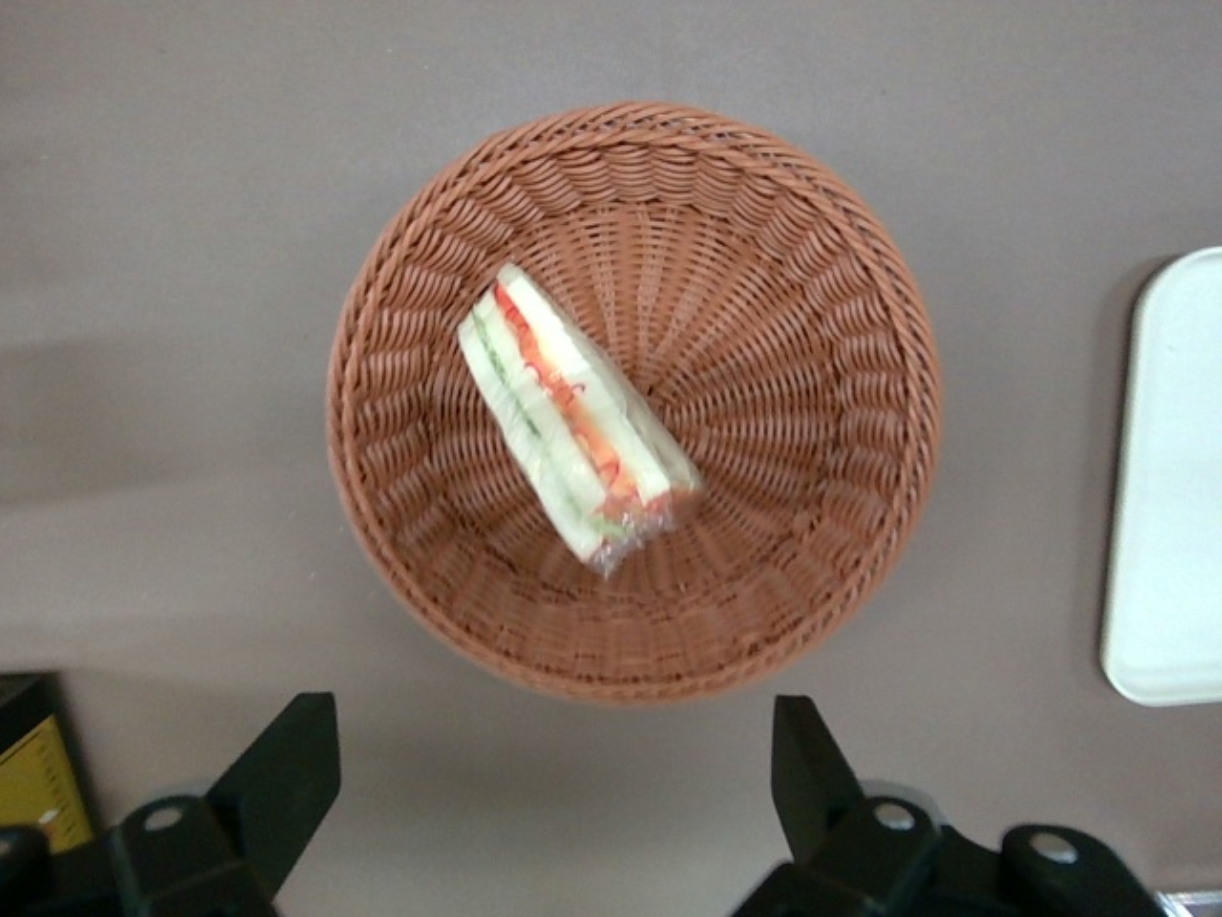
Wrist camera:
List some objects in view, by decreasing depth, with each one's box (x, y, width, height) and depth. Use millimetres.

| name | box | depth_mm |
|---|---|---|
| white plastic tray | [1102, 248, 120, 457] | 443 |
| black and yellow box | [0, 672, 95, 180] | 439 |
| brown wicker basket | [328, 103, 611, 600] | 377 |
| wrapped sandwich | [458, 264, 243, 311] | 288 |

